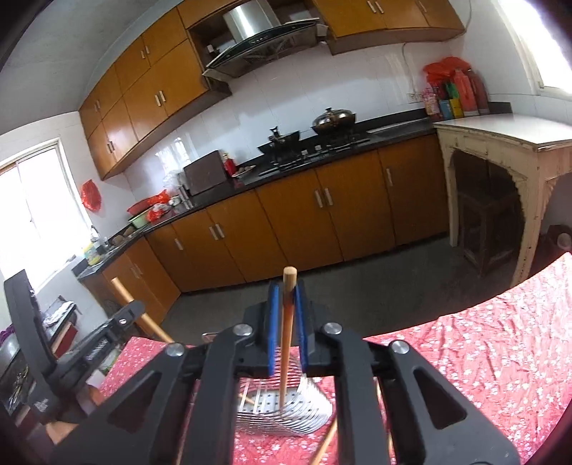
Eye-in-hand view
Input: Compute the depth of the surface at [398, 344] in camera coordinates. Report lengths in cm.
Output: 6.5 cm.
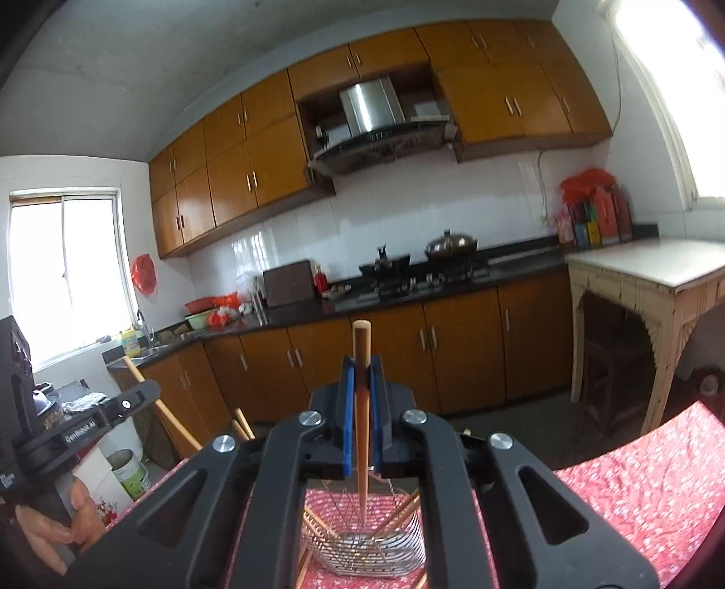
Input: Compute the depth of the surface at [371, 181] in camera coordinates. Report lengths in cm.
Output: 179.4 cm.
